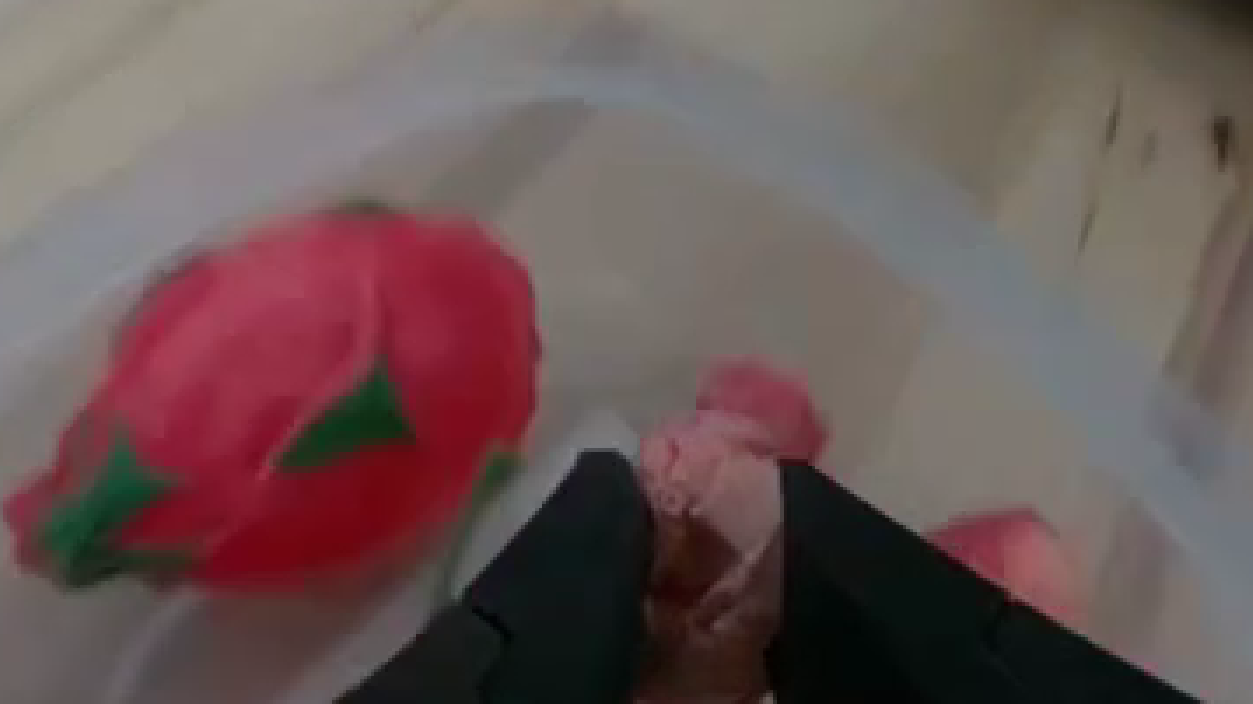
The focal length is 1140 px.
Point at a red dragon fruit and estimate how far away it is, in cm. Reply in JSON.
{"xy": [299, 422], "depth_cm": 13.6}
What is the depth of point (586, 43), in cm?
24.3
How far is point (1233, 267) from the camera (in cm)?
23.4
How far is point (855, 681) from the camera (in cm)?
7.6
